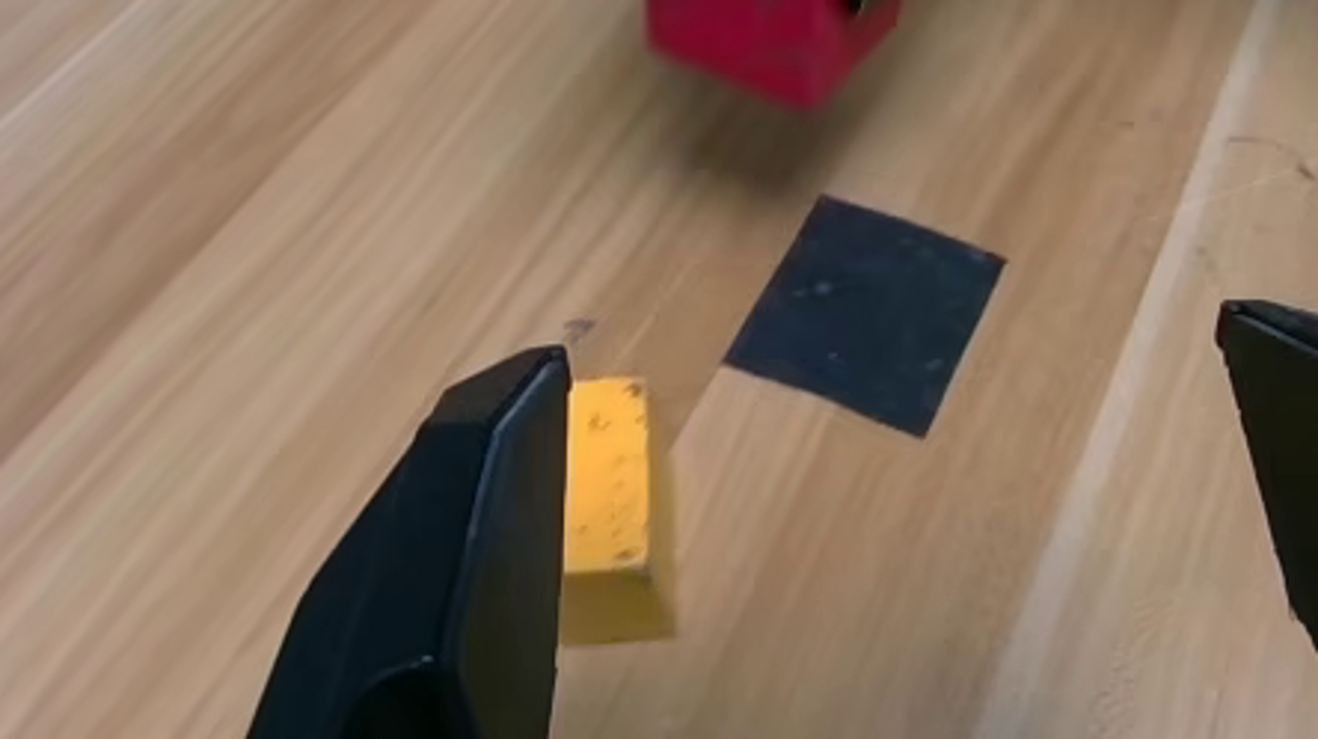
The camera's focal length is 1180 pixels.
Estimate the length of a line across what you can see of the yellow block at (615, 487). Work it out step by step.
True size ≈ 5.2 cm
Edges: (615, 378), (615, 642)
Apparent size = 642 - 378 = 264 px
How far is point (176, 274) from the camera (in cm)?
29.3
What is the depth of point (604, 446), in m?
0.218
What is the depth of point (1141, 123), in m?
0.303
